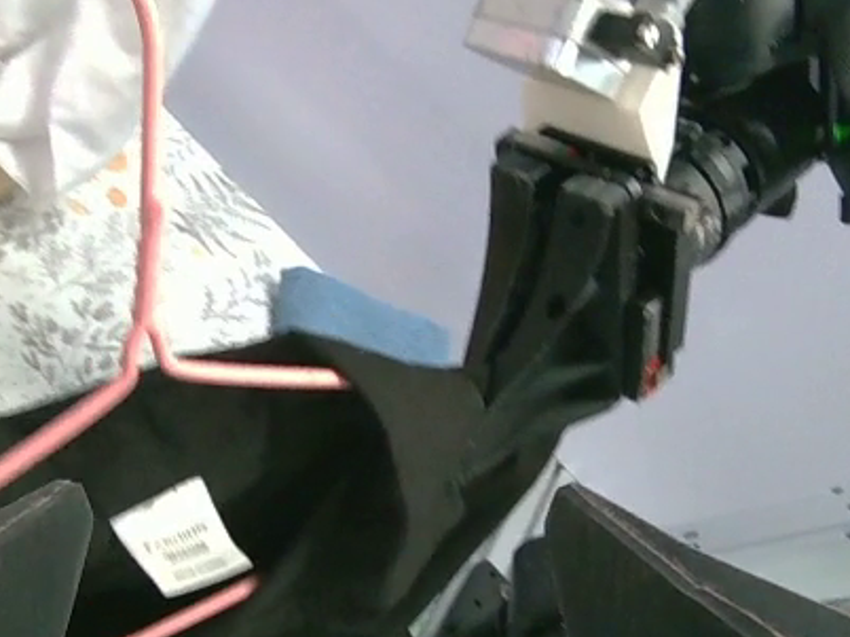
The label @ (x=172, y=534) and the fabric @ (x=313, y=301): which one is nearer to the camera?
label
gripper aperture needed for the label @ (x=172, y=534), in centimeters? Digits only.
2.7
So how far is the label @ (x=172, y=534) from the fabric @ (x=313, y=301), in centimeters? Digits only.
51.2
